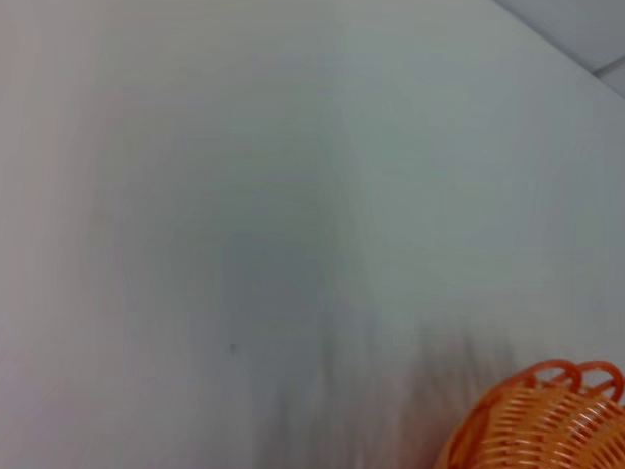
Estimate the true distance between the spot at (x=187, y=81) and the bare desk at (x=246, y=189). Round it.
around 4 cm
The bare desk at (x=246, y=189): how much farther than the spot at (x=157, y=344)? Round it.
around 4 cm
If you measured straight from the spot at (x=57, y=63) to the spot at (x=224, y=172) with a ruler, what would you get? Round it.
around 6 cm
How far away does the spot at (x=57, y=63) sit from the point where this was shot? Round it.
around 18 cm
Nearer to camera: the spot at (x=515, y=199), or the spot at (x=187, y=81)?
the spot at (x=187, y=81)
